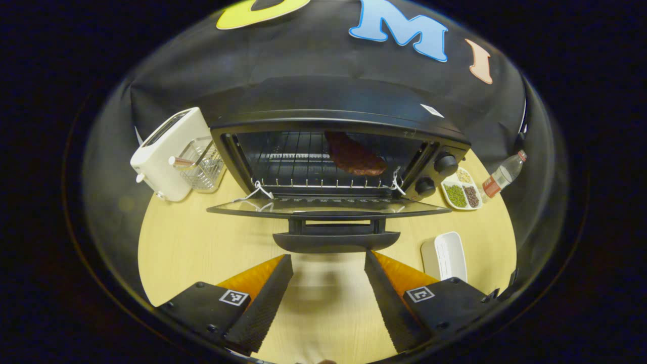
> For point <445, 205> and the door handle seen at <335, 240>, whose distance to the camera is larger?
point <445, 205>
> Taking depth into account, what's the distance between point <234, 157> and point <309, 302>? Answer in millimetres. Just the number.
268
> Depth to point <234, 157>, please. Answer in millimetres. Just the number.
193
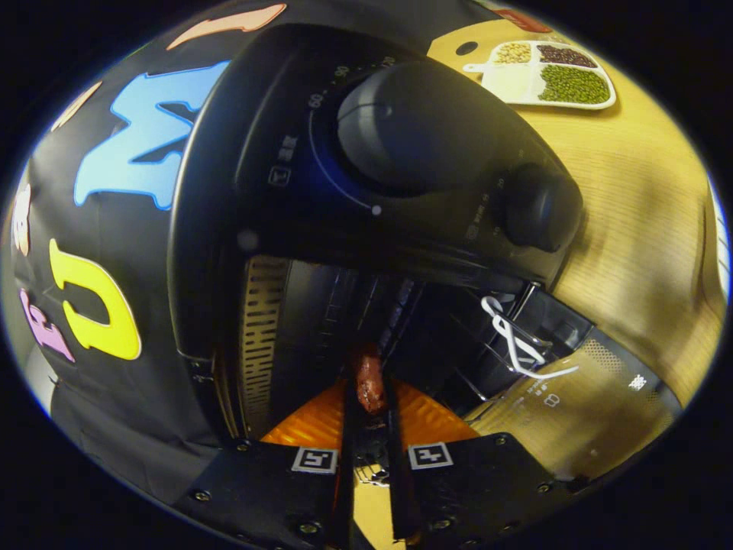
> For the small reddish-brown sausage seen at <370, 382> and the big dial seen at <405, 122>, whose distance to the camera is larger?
small reddish-brown sausage
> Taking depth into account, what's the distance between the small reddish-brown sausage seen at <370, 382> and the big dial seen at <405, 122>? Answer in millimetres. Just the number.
122
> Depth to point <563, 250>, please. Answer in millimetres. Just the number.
117
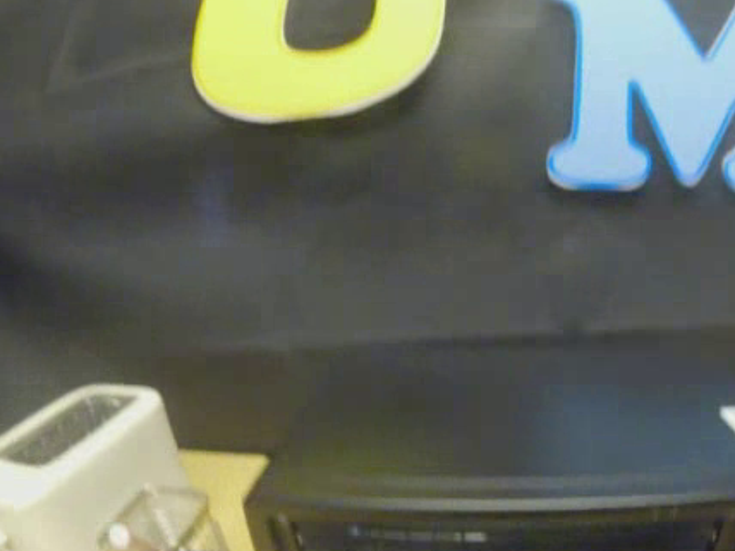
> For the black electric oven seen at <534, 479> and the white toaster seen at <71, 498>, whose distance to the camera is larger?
white toaster
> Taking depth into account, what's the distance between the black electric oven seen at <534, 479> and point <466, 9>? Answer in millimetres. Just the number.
538
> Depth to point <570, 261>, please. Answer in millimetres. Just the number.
557
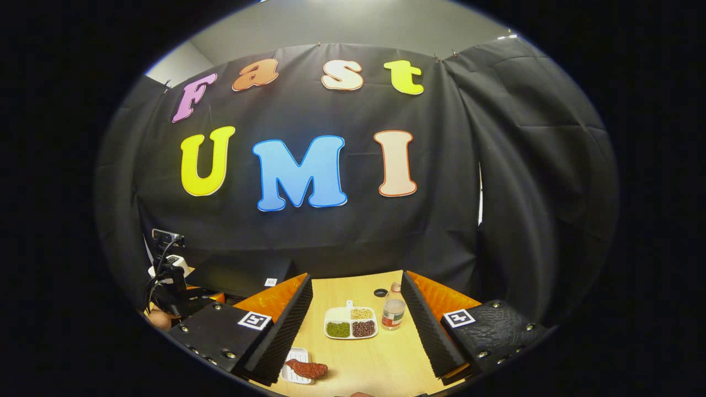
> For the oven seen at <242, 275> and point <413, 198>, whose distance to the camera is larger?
point <413, 198>
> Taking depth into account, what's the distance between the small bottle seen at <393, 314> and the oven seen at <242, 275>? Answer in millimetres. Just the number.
429
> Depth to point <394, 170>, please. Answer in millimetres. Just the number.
635
